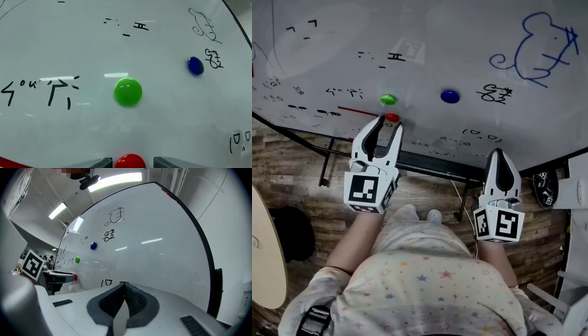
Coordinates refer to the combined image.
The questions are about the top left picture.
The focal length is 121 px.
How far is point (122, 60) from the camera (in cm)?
14.2
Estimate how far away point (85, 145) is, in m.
0.11
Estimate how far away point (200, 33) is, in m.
0.21
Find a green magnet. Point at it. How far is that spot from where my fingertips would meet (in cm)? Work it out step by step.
Where the fingertips would meet: pixel (140, 154), depth ≈ 11.0 cm
Green magnet: pixel (128, 92), depth ≈ 12.4 cm
Ahead = object depth - fingertip depth = 12.4 - 11.0 = 1.4 cm
Right of the fingertips ≈ -1.3 cm
Down from the fingertips ≈ -6.0 cm
Straight-line distance = √(ahead² + right² + down²) = √(1.4² + (-1.3)² + (-6.0)²) = 6.3 cm
